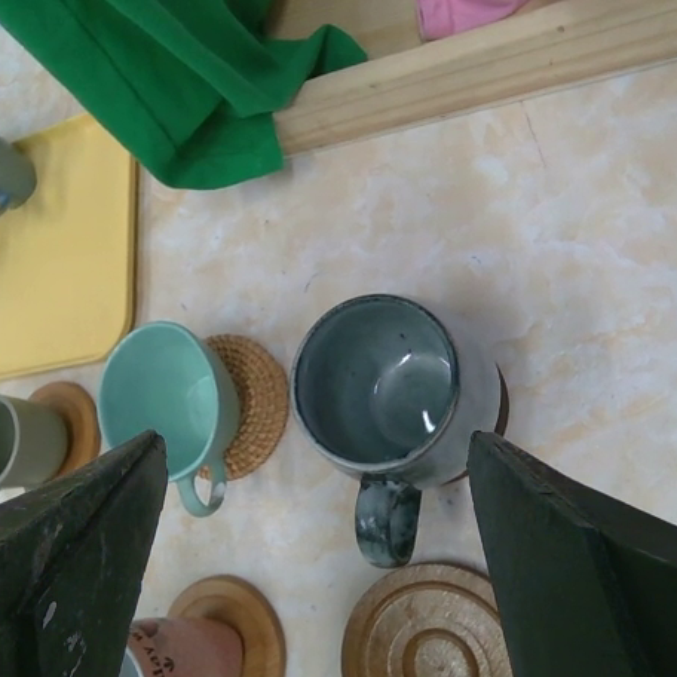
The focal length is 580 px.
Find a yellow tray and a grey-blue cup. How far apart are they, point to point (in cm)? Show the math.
Yellow tray: pixel (39, 300), depth: about 48.8 cm
Grey-blue cup: pixel (385, 404), depth: about 33.7 cm
Gap in the image plane: about 28.9 cm
Depth gap = 48.8 - 33.7 = 15.1 cm
Straight-line distance = sqrt(gap in the image plane^2 + depth gap^2) = sqrt(28.9^2 + 15.1^2) = 32.6 cm
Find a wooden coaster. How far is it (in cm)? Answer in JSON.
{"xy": [226, 600], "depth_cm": 36.2}
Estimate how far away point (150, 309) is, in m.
0.440
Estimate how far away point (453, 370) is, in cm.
24.3
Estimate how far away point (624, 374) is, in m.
0.302
